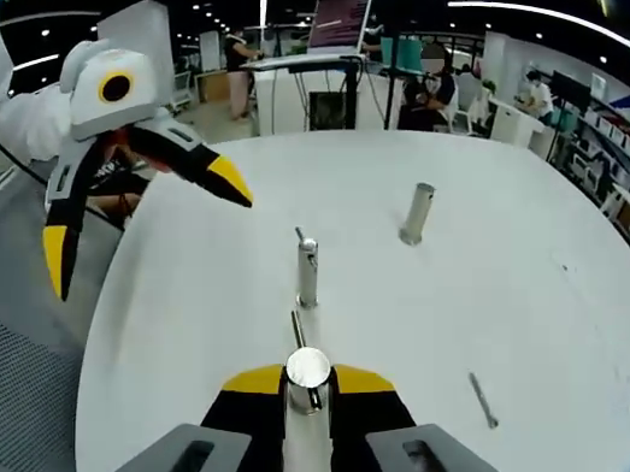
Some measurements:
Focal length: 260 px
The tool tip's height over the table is 1.7 inches.
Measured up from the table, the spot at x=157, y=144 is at 4.7 inches.
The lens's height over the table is 6.9 inches.
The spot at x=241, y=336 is 0.0 inches above the table.
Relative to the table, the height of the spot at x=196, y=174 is 3.7 inches.
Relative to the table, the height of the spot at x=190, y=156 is 4.2 inches.
